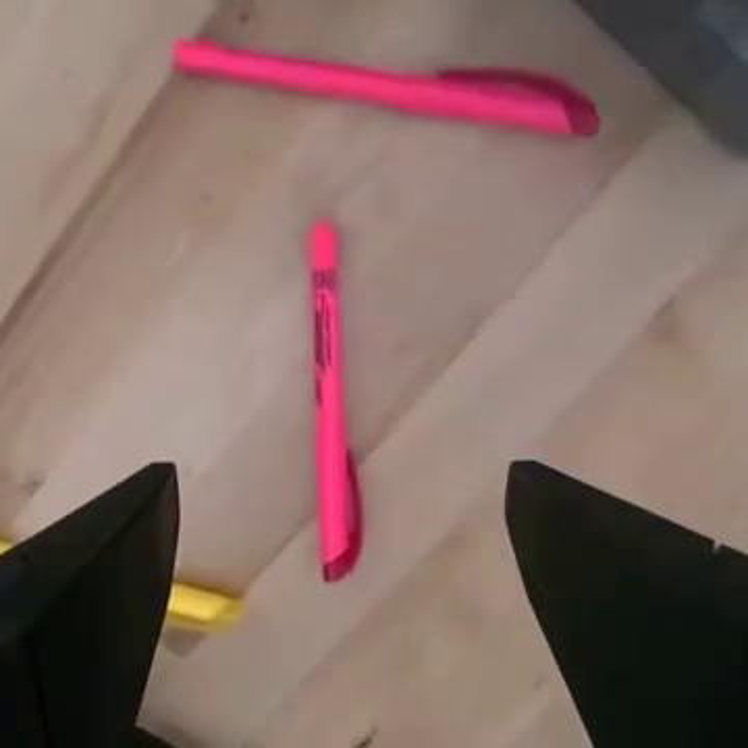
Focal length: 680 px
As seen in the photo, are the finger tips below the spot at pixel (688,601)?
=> no
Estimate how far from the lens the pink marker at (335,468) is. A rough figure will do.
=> 25 cm
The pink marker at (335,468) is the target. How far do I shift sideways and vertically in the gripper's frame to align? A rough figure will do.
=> 1 cm to the right and 6 cm down
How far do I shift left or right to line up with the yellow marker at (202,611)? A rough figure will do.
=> 4 cm to the left
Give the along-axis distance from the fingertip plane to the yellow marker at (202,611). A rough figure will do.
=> 12 cm
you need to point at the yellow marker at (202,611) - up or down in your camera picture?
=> down
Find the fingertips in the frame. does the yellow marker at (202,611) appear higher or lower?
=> lower
